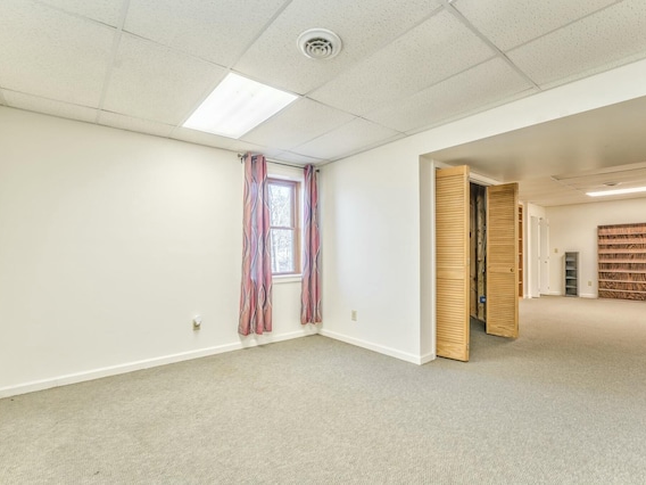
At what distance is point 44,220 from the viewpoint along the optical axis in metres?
3.00

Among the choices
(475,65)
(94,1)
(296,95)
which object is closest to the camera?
(94,1)

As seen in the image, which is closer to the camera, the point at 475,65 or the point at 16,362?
the point at 475,65

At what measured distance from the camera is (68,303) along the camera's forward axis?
3.09 meters

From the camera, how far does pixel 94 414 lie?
8.13 feet

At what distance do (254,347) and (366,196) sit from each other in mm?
2253

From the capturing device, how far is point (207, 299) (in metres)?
3.86

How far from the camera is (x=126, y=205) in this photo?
11.1ft

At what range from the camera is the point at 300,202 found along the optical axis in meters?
4.77

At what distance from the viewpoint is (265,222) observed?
4.15m

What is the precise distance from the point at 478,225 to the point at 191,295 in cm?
443

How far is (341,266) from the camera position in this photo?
14.5 feet

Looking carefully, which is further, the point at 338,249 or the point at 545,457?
the point at 338,249

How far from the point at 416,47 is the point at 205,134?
2.33 m

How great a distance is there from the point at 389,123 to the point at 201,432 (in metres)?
2.89

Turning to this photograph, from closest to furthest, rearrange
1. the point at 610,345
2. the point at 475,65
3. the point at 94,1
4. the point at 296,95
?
the point at 94,1, the point at 475,65, the point at 296,95, the point at 610,345

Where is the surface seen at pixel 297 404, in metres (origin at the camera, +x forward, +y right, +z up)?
(2.59, -0.19, -1.23)

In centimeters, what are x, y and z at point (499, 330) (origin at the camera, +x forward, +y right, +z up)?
(463, 244, -121)

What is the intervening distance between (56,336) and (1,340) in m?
0.34

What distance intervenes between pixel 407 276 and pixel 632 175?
14.4 ft

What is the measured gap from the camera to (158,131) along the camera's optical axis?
3.40 meters

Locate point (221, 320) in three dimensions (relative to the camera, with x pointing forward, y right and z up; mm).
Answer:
(3944, -1163, -894)

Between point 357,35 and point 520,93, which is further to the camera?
point 520,93
